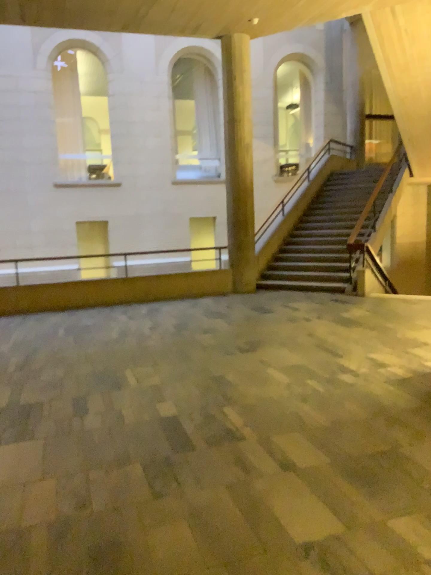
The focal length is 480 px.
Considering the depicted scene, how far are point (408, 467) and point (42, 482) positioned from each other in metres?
2.16

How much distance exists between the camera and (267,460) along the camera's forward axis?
299 centimetres

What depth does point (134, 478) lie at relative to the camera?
9.34 feet

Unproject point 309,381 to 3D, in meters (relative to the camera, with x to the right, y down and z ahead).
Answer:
(0.86, 0.91, 4.35)

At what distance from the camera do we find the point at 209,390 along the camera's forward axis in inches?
165

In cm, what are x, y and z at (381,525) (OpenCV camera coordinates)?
(81, 119, 234)

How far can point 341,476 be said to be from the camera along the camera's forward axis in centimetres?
278

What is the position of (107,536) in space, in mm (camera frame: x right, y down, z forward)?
(-519, 1242, 2336)

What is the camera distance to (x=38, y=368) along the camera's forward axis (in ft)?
15.9

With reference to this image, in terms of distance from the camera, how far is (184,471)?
9.51 ft

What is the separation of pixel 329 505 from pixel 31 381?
306cm

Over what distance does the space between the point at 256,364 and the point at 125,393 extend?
1.39m

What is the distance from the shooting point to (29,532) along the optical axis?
7.80 feet

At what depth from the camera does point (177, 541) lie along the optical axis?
229 cm

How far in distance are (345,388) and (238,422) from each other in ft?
3.72

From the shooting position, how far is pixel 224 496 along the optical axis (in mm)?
2625
